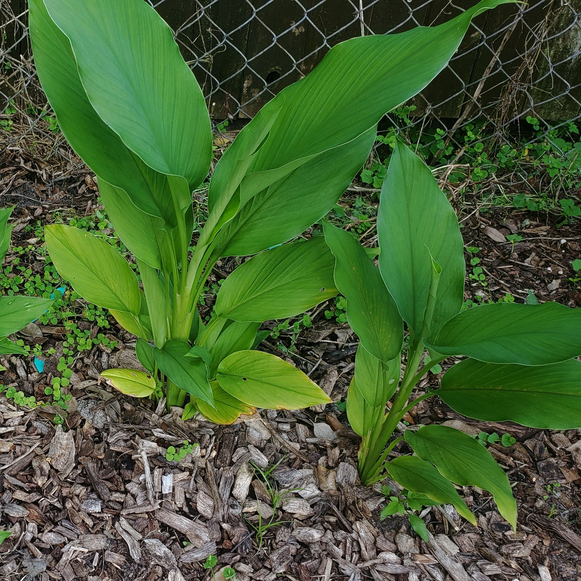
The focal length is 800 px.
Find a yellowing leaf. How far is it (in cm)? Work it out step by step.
Position in the image: (130, 382)
Endpoints: (101, 373), (155, 388)
Apparent span = √((155 - 101)² + (388 - 373)²) = 56 px
Real span ≈ 7.8 cm
Depth = focal length · real span / apparent span = 800 · 7.8 / 56 = 111.4 cm
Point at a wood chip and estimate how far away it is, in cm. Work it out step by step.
Position in the image: (185, 527)
Endpoints: (157, 510), (209, 541)
Apparent span = √((209 - 157)² + (541 - 510)²) = 61 px
Real span ≈ 8.2 cm
Depth = focal length · real span / apparent span = 800 · 8.2 / 61 = 107.5 cm
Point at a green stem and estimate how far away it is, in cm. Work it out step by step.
Position in the image: (403, 394)
Endpoints: (366, 484), (439, 266)
Apparent span = √((439 - 366)² + (484 - 266)²) = 230 px
Real span ≈ 30.6 cm
Depth = focal length · real span / apparent span = 800 · 30.6 / 230 = 106.4 cm
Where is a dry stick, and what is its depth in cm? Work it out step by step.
Position in the image: (476, 93)
Endpoints: (436, 160), (517, 18)
Apparent span = √((517 - 436)² + (160 - 18)²) = 163 px
Real span ≈ 34.2 cm
Depth = focal length · real span / apparent span = 800 · 34.2 / 163 = 167.9 cm
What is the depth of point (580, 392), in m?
0.97
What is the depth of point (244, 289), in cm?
111.2
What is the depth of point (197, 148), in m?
1.01
